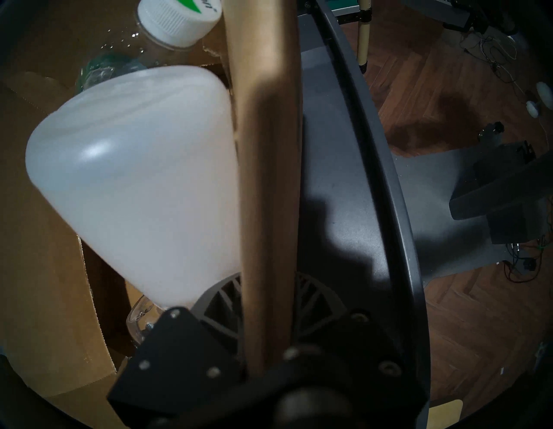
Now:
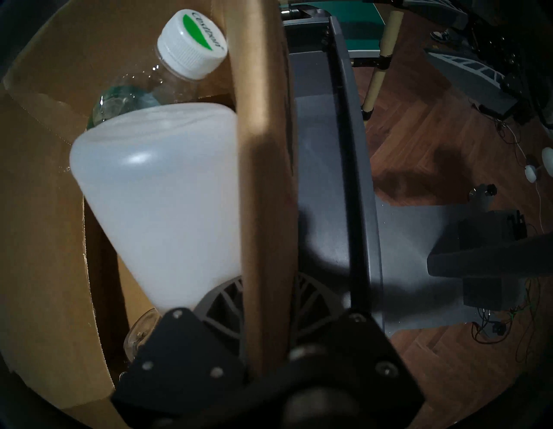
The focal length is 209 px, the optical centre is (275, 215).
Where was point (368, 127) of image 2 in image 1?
[369, 85]
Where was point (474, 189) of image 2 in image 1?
[482, 130]
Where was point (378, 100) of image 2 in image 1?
[371, 57]
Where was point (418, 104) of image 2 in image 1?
[412, 56]
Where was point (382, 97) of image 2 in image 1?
[375, 55]
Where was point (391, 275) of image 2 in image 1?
[417, 227]
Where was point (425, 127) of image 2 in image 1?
[424, 77]
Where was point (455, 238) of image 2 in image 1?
[473, 180]
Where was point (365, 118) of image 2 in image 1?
[362, 71]
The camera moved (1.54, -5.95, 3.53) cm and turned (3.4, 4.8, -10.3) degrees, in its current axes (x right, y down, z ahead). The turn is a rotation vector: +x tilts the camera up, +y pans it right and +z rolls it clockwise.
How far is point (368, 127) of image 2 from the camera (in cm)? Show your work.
Same point in image 1: (369, 85)
Lens distortion: too large to triangulate
Depth ~ 110.8 cm
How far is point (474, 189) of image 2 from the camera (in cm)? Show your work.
Same point in image 1: (482, 130)
Lens distortion: too large to triangulate
Depth ~ 92.5 cm
